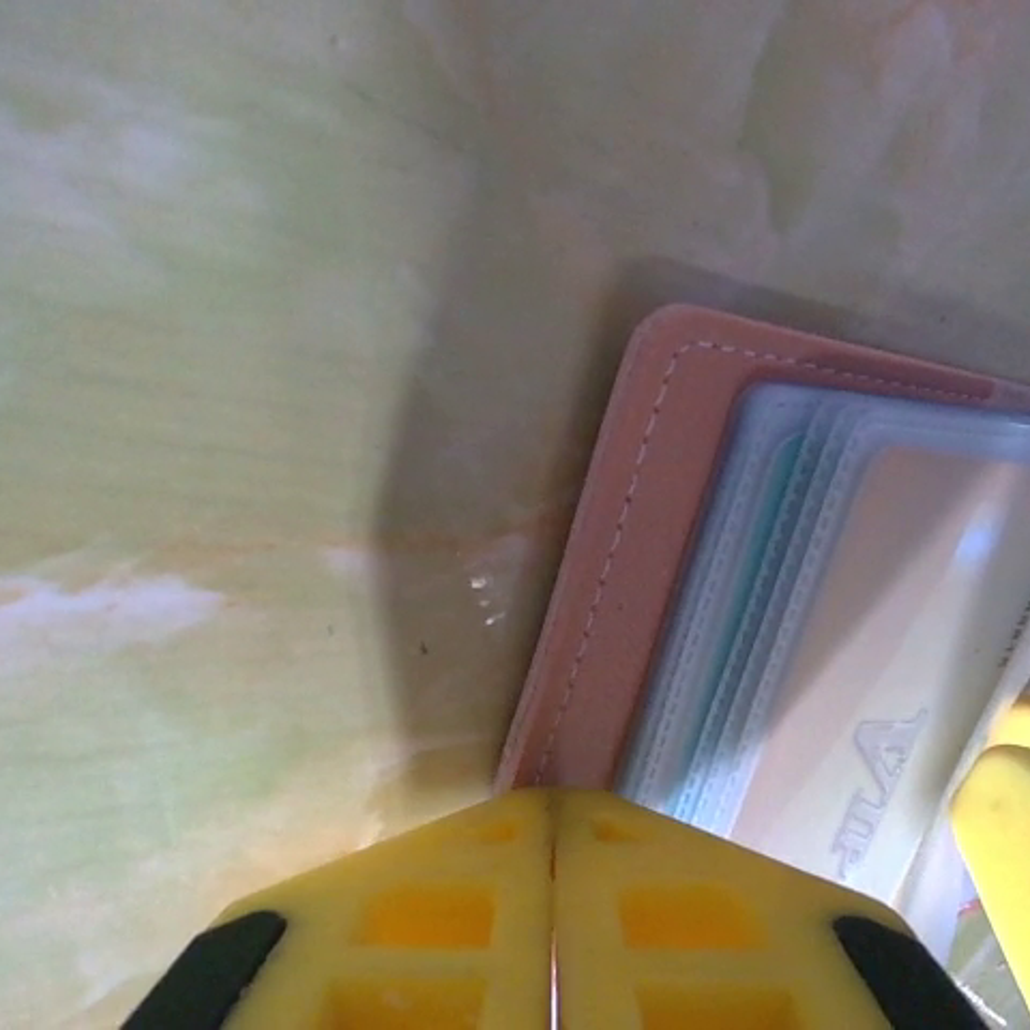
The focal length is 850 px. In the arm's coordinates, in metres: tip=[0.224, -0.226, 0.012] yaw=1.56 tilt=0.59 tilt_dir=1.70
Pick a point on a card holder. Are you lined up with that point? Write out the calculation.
Card holder: pixel (599, 582)
Where the gripper would land: (554, 777)
Gap right in the image ≈ 0.003 m
Gap up in the image ≈ 0.025 m
Image right, in the arm's axes = (cos(yaw), sin(yaw)) = (cos(1.56), sin(1.56)) = (0.011, 1.000)
Image up, in the arm's axes = (-sin(yaw), cos(yaw)) = (-1.000, 0.011)
Move = gap right × image right + gap up × image up = 0.003 × (0.011, 1.000) + 0.025 × (-1.000, 0.011) = (-0.025, 0.003) m
New position = tip + move = (0.224, -0.226) + (-0.025, 0.003) = (0.199, -0.223) m
Length of the move = √((-0.025)² + 0.003²) = 0.025 m
Lined up (within 0.02 m)? 0.025 ≥ 0.02, so no
